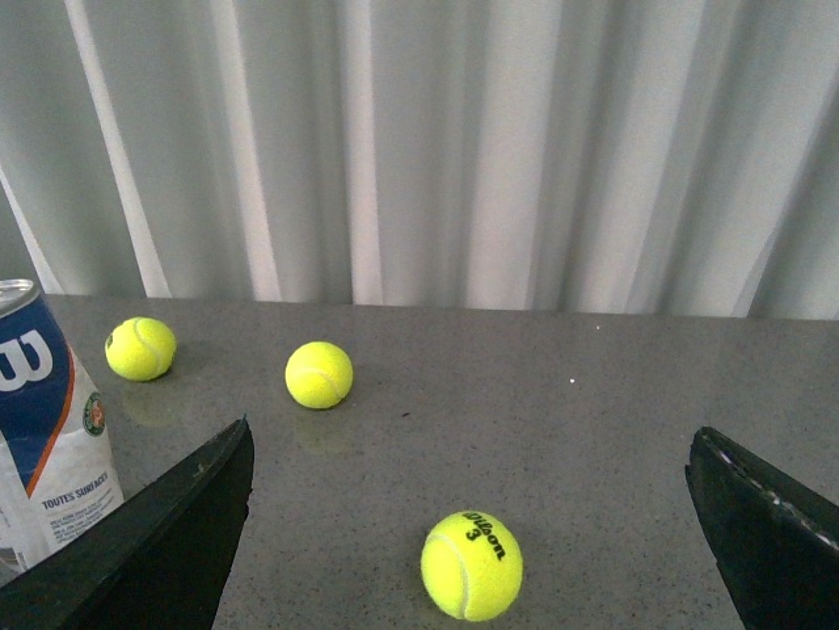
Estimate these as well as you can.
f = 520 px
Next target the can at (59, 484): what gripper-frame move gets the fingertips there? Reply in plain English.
In the end effector's own frame, reaching the can at (59, 484) takes a move of 8.2 inches to the left, 6.0 inches down and 4.9 inches forward.

